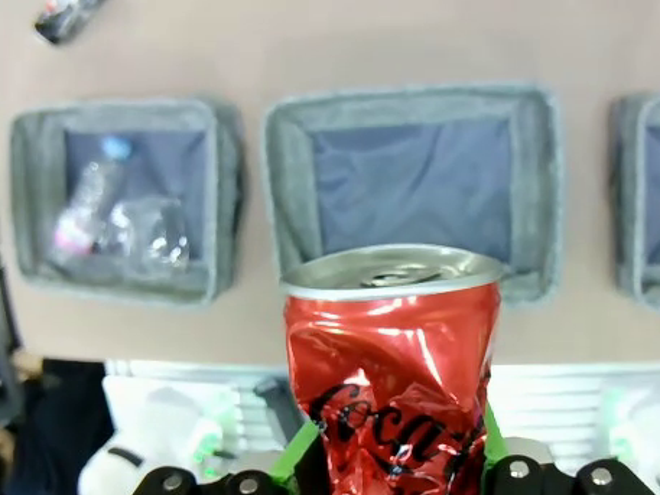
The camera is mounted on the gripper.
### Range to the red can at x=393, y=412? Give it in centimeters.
The camera is 12.6 cm from the red can at x=393, y=412.

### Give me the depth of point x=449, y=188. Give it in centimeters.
Depth: 55.9 cm.

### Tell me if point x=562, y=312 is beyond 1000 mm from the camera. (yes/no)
no

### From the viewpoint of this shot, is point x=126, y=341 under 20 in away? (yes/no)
no

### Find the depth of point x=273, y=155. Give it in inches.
Looks like 20.6 in.

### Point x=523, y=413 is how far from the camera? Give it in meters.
Approximately 0.759 m.

